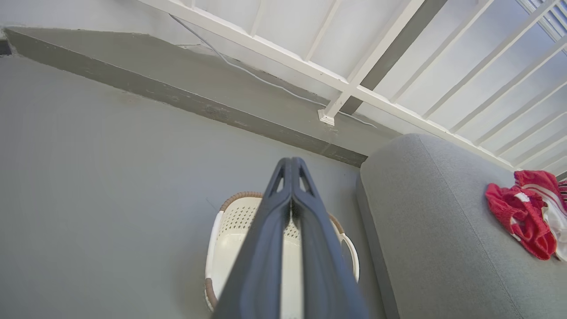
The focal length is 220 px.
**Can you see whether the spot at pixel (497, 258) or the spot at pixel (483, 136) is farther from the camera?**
spot at pixel (483, 136)

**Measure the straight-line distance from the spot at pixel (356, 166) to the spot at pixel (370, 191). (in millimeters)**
272

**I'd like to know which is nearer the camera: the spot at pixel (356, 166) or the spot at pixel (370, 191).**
spot at pixel (370, 191)

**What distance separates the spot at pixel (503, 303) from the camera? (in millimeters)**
329

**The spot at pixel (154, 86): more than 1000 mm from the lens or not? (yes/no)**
No.

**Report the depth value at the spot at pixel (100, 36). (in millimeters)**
630

